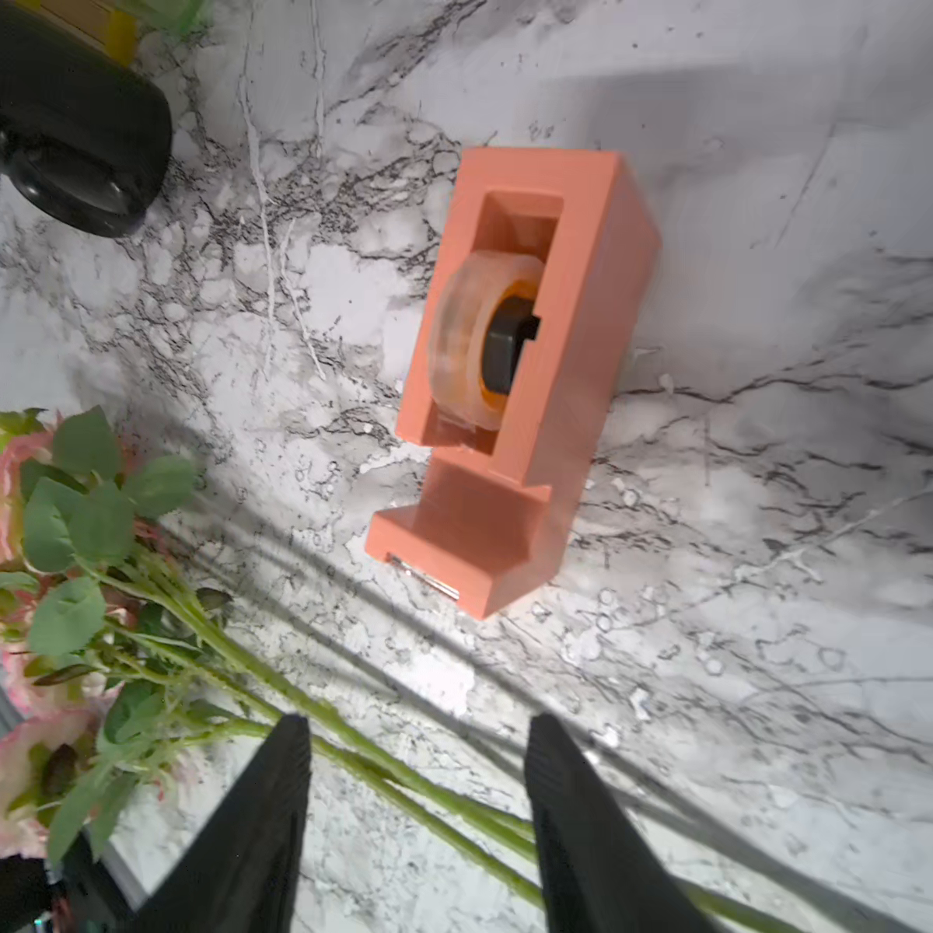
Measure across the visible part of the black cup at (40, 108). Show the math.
True size ≈ 8.3 cm
Endpoints: (2, 173), (80, 42)
Apparent size = √((80 − 2)² + (173 − 42)²) = 152 px
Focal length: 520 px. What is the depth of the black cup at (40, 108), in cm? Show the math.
Depth = focal length × true size ÷ apparent size = 520 × 8.3 ÷ 152 = 28.4 cm
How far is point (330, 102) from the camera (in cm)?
25.6
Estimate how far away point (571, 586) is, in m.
0.186
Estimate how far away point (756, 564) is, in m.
0.156
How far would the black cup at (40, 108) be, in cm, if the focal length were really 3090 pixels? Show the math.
Depth = focal length × true size ÷ apparent size = 3090 × 8.3 ÷ 152 = 168.7 cm
